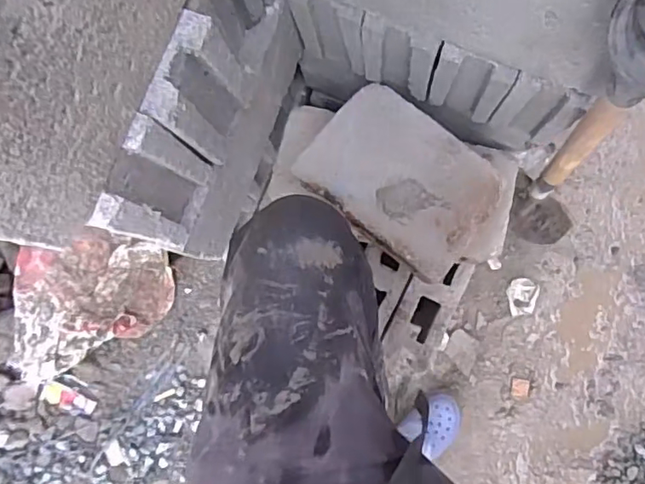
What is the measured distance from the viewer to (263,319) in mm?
529

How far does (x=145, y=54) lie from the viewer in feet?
1.43

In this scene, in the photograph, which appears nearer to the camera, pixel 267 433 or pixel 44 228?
pixel 44 228

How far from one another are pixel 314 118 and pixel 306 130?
0.03 m

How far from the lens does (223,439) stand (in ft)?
1.66

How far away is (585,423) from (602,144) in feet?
2.33

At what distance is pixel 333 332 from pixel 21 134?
0.31 meters

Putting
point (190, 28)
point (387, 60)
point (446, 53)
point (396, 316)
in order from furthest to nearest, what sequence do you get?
point (396, 316), point (387, 60), point (446, 53), point (190, 28)

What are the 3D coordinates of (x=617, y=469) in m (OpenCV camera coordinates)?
(0.713, 0.547, 1.273)

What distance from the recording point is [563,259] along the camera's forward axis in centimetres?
135.8

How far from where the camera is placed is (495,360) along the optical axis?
4.410ft

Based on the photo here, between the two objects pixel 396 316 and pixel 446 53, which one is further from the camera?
pixel 396 316

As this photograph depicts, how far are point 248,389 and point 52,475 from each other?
38.85 inches

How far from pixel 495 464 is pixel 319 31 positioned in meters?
1.08

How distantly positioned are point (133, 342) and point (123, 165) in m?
0.96

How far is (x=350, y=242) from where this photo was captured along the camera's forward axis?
59.5cm

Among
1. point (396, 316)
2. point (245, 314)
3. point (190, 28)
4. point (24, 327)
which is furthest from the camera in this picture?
point (24, 327)

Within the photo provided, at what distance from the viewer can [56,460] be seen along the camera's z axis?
1294mm

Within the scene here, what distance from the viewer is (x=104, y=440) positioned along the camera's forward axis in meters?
1.31

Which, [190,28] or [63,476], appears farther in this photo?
[63,476]

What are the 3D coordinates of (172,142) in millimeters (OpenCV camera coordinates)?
(-127, -88, 506)

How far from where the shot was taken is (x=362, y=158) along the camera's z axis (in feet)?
2.65

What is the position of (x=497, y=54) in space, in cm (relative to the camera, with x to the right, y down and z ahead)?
(20.7, -22.2, 61.7)
